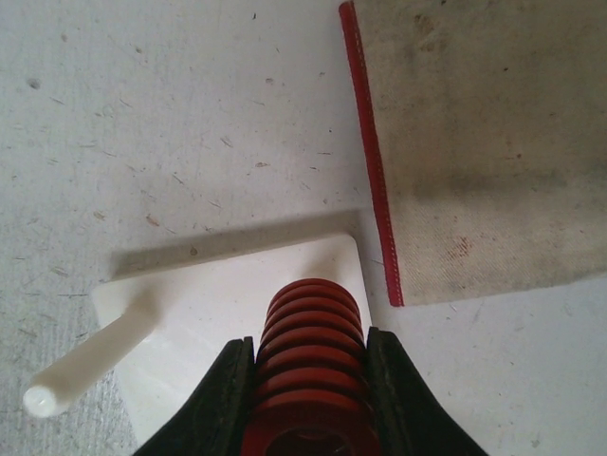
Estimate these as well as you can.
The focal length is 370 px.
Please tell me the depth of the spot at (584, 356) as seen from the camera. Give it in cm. 17.2 centimetres
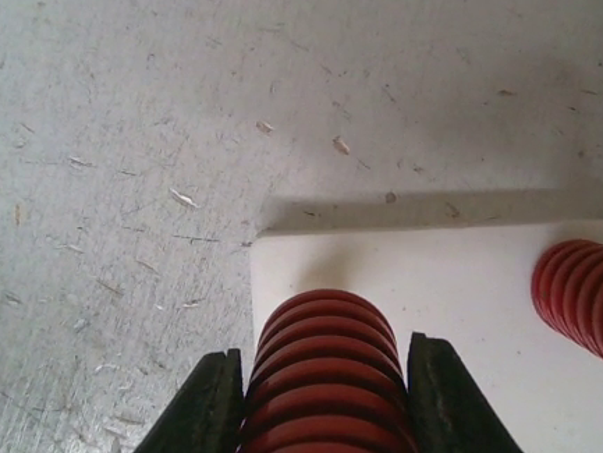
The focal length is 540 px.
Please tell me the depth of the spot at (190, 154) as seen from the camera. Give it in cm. 17.7 centimetres
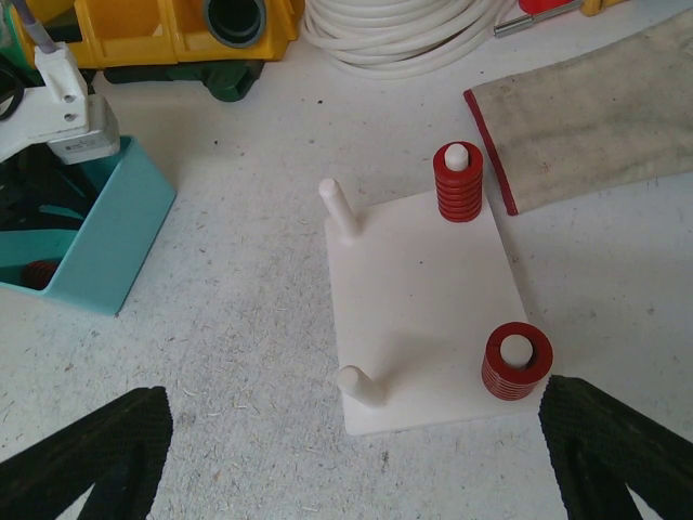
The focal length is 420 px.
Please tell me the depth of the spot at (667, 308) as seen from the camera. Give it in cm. 24.7 centimetres
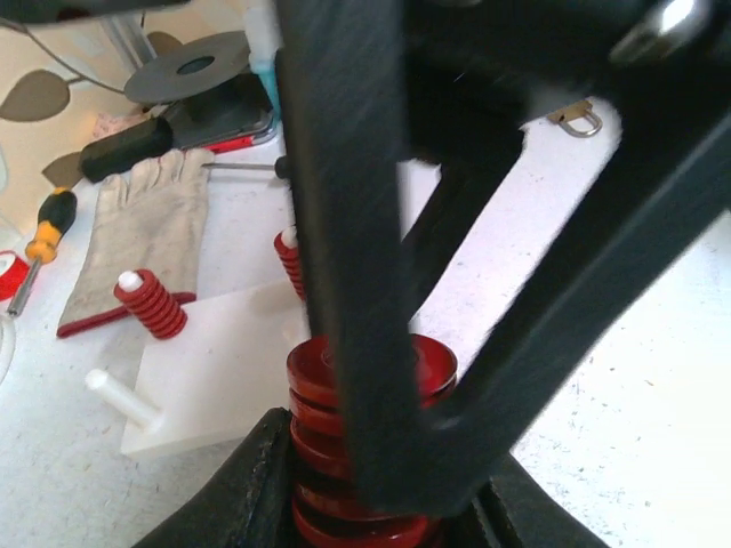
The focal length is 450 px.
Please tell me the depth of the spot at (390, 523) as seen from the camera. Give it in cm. 7.5 centimetres
